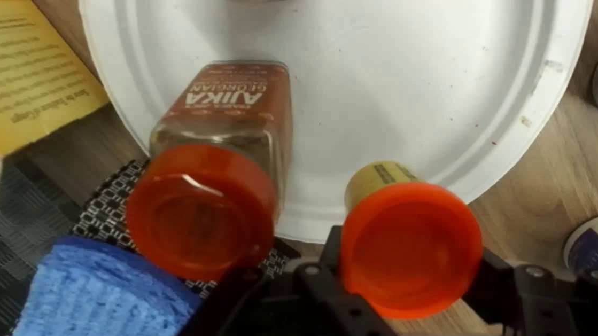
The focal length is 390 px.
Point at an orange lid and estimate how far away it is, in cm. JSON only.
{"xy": [410, 248], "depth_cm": 14.3}
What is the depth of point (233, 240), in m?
0.120
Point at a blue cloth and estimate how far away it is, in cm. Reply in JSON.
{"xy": [103, 315], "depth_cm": 16.3}
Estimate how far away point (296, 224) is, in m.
0.223
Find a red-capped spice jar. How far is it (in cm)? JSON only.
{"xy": [201, 211], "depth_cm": 11.4}
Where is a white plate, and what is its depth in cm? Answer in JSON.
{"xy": [424, 91], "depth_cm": 20.1}
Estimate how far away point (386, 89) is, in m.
0.202
